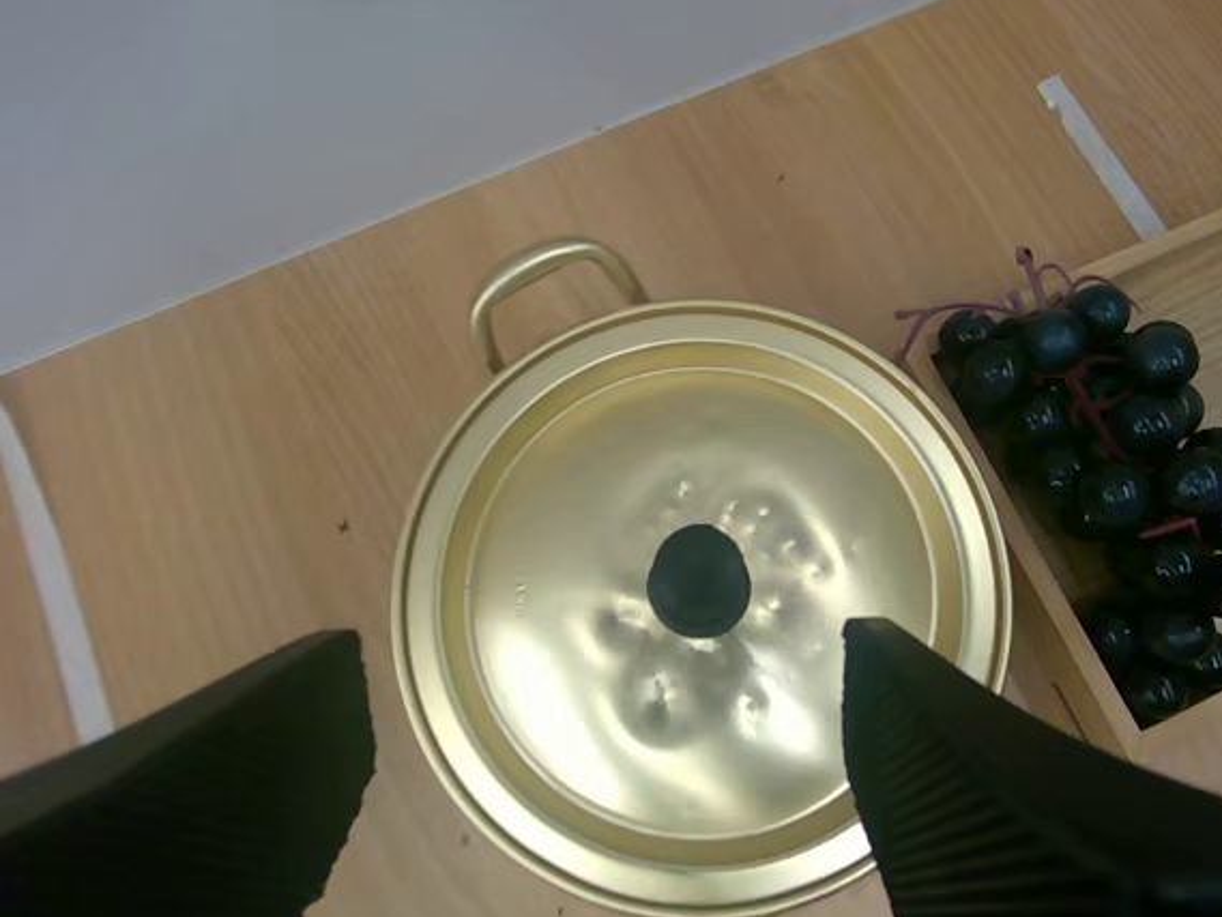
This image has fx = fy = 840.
Q1. What width must the gripper clear to close on the knob located at [699, 578]?
A1. 2.6 cm

Q2. Can you measure the pot located at [604, 525] to the knob located at [699, 578]?
A2. 4.4 cm

Q3. Estimate depth: the knob located at [699, 578].
A3. 20.7 cm

